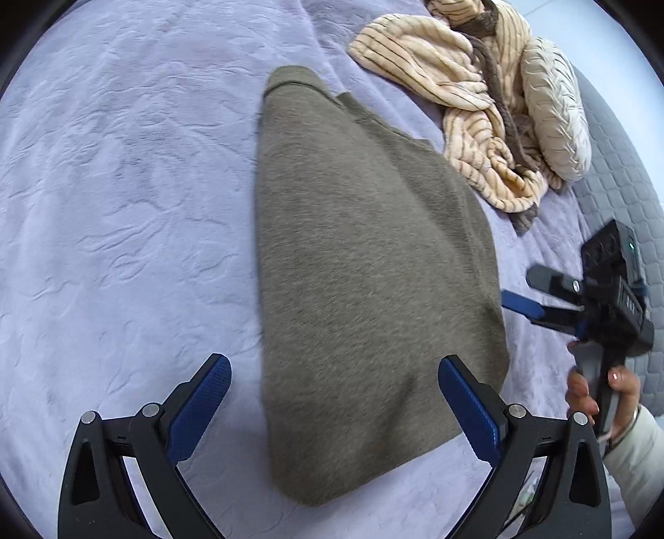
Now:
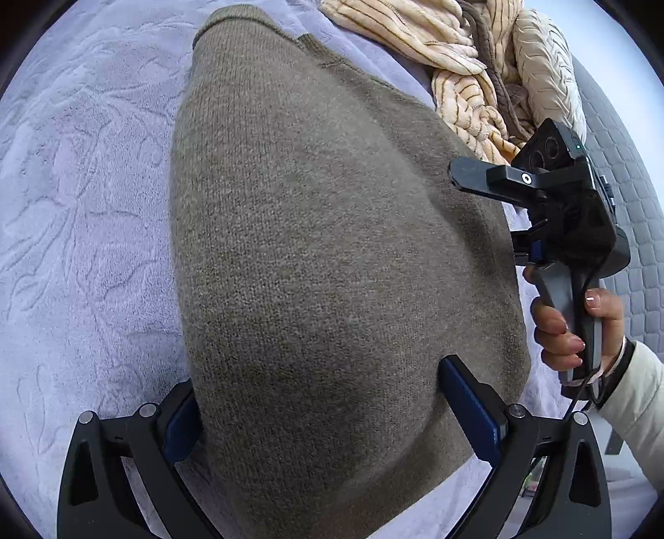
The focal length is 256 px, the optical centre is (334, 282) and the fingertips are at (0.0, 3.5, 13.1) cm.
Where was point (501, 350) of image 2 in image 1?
[485, 346]
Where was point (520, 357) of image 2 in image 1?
[500, 352]
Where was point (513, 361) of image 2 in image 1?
[495, 355]
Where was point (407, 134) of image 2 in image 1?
[419, 177]
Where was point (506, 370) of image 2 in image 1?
[489, 362]
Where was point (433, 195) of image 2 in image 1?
[434, 225]
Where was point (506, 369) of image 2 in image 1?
[489, 362]
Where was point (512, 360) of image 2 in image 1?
[494, 355]
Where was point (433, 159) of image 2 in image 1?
[436, 197]
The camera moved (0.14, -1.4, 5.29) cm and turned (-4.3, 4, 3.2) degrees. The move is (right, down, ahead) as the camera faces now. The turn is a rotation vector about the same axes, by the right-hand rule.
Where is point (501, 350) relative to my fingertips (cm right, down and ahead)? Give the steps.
Same point in image 1: (485, 346)
Lens distortion: too large to triangulate
Depth ≈ 13.7 cm
Right of the camera ≈ 10.9 cm
Down from the camera ≈ 4.5 cm
From the fingertips = (right, down, depth) - fingertips = (10.9, 4.5, 13.7) - (0.0, 3.5, 13.1) = (10.9, 1.0, 0.6) cm
Between the fingers? no
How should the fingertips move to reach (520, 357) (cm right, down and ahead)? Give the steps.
Same point in image 1: (500, 352)
Lens distortion: too large to triangulate
Depth ≈ 14.1 cm
Right of the camera ≈ 13.2 cm
Down from the camera ≈ 5.3 cm
From the fingertips = (right, down, depth) - fingertips = (13.2, 5.3, 14.1) - (0.0, 3.5, 13.1) = (13.2, 1.8, 1.0) cm
Between the fingers? no
